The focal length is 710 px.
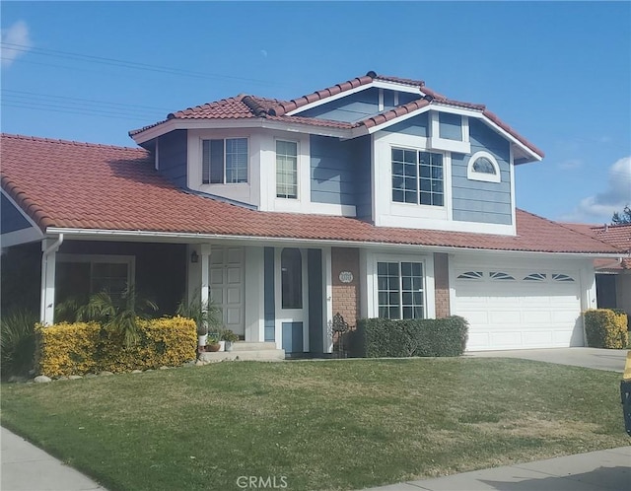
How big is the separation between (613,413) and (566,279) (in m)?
11.2

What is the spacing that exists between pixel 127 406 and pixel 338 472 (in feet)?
13.5

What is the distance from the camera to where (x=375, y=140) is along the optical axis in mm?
17719

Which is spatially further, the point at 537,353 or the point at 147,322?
the point at 537,353

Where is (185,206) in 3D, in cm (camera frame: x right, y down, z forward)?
(-290, -87, 1580)

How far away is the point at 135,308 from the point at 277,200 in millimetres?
4418

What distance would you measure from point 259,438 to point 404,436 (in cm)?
175

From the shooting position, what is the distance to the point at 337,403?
10094mm

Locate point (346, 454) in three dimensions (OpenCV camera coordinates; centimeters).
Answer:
(34, 225, 763)

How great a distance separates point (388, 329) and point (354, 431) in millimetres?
8039

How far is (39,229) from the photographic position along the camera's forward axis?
507 inches

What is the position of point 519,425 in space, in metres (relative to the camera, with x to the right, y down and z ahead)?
(2.72, 2.40, 9.44)

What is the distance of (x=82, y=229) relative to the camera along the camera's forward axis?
12.8 m

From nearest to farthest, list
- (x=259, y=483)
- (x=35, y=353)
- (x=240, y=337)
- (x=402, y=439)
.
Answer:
(x=259, y=483) < (x=402, y=439) < (x=35, y=353) < (x=240, y=337)

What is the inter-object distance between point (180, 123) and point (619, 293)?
19479 mm

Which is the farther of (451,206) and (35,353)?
(451,206)

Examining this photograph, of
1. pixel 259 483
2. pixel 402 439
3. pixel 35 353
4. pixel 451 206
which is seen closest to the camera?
pixel 259 483

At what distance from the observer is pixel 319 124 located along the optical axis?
17.3m

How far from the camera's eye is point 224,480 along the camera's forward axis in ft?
21.7

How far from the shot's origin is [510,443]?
8.48m

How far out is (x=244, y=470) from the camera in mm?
6902

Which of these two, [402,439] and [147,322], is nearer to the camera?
[402,439]

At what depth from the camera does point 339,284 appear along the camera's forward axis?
55.1 ft
